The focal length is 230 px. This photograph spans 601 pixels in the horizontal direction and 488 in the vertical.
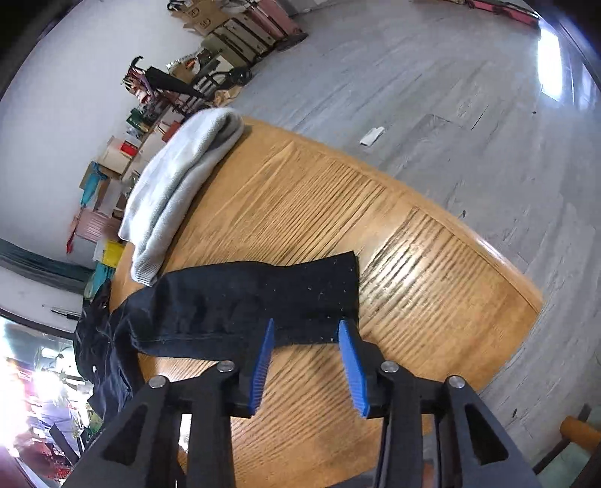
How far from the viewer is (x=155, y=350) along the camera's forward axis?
0.834ft

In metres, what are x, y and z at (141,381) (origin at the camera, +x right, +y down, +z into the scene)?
(-0.264, 0.199, 0.276)

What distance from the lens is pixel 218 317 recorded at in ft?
0.696

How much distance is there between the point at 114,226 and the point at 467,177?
2945mm

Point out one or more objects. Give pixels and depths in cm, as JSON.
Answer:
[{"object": "oak table", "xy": [432, 270], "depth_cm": 13.9}]

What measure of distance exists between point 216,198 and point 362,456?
340 millimetres

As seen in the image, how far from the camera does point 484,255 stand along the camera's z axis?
4.74 inches

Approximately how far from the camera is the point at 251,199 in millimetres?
263

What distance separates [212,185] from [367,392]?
0.337 metres

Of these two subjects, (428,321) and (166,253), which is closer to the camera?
(428,321)

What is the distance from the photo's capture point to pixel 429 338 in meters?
0.128

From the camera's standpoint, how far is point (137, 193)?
349 millimetres

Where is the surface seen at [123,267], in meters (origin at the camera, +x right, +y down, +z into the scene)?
(-0.539, 0.018, 0.550)

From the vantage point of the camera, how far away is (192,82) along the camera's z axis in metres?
1.447

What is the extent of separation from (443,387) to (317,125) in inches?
39.88

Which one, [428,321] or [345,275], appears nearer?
[428,321]

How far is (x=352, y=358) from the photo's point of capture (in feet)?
0.289

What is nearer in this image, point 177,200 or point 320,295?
point 320,295
